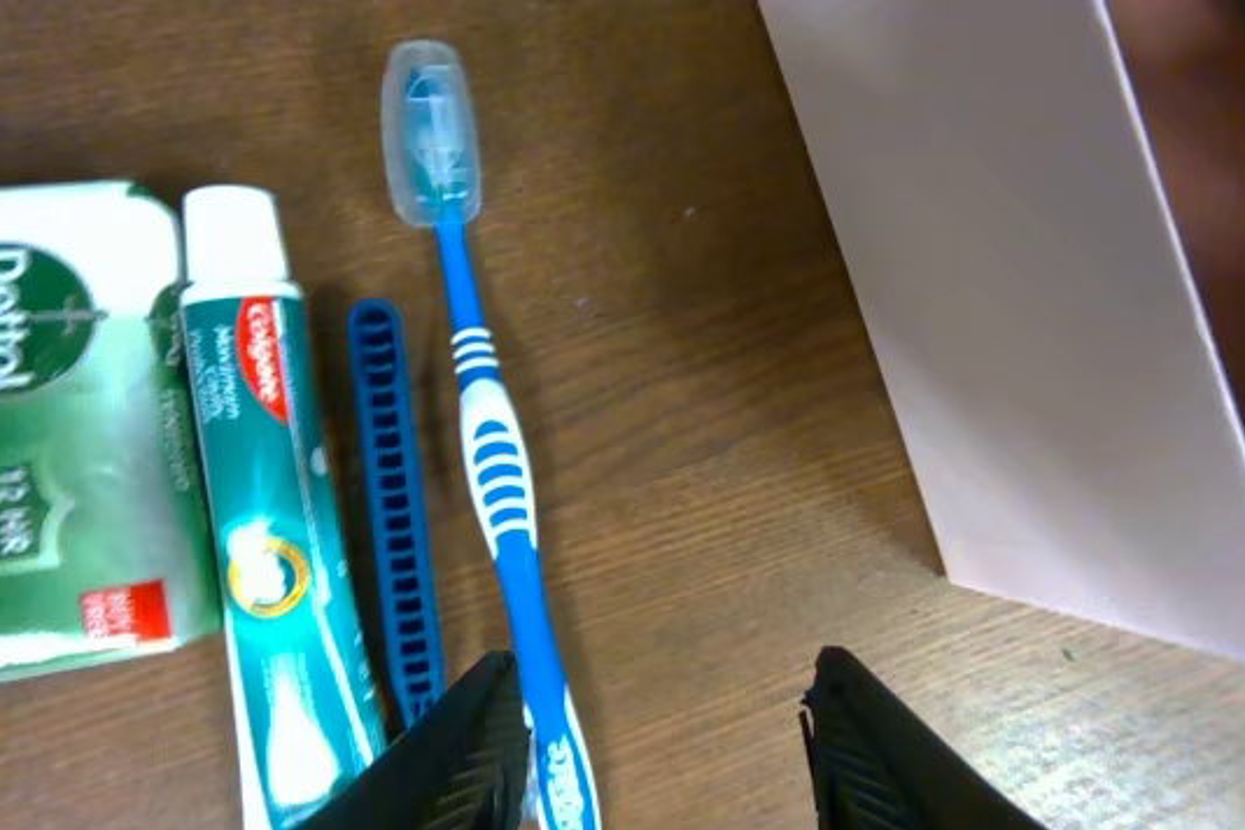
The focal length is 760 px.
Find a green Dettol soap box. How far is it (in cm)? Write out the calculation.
Pixel: (68, 528)
Opposite edges: (41, 186), (73, 665)
Size in the image = sqrt((73 - 41)**2 + (665 - 186)**2) = 480 px
Actual size ~ 8.7 cm
Distance from the camera = focal length * actual size / size in the image = 760 * 8.7 / 480 = 13.8 cm
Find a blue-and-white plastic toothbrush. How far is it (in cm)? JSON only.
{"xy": [430, 148], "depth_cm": 15.7}
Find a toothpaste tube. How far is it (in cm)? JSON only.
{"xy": [311, 742], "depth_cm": 15.0}
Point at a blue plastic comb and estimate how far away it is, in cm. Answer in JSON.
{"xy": [378, 353], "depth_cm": 16.3}
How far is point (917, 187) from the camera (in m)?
0.158
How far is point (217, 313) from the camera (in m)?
0.146
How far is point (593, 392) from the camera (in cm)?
18.3
